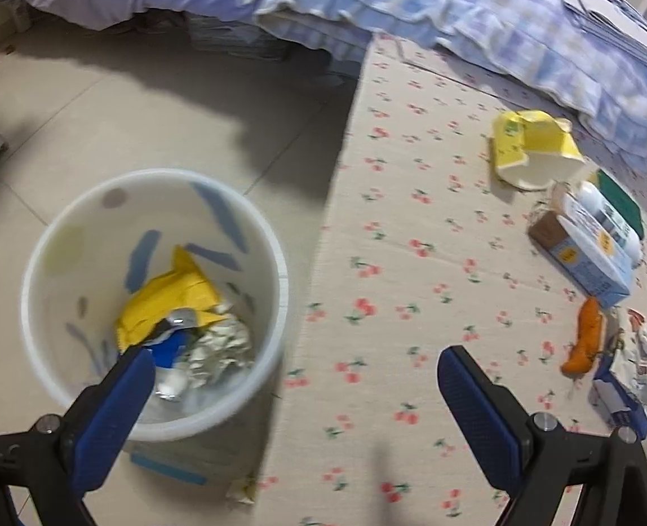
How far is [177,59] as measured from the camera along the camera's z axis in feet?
2.508

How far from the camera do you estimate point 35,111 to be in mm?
620

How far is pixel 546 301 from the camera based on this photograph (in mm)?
236

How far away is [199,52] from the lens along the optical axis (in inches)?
31.04

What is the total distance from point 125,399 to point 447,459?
177 mm

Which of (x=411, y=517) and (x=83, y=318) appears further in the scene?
(x=83, y=318)

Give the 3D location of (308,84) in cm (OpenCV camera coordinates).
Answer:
(-3.1, -44.3, 78.2)

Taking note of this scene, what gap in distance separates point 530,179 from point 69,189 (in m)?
0.750

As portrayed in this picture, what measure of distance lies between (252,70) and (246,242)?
714 millimetres

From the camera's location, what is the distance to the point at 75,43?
2.549 feet

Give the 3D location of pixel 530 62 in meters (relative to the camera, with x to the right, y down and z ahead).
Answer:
(0.251, -0.233, 0.307)

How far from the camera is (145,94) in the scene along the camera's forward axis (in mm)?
687

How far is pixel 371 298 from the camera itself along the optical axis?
8.29 inches

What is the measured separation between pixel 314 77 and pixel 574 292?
2.568 feet

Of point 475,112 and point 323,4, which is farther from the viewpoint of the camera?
point 323,4

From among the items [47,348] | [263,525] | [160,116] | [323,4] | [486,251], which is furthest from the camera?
[160,116]

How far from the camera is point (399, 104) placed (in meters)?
0.304

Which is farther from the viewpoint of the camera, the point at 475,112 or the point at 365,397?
the point at 475,112

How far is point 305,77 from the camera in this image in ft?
2.604

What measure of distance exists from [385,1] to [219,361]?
460mm

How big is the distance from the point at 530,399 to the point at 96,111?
0.937 meters

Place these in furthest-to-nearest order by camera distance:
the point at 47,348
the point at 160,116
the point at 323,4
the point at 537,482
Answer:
the point at 160,116
the point at 323,4
the point at 47,348
the point at 537,482

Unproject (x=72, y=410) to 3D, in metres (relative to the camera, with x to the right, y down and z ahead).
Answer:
(-0.060, 0.037, 0.063)
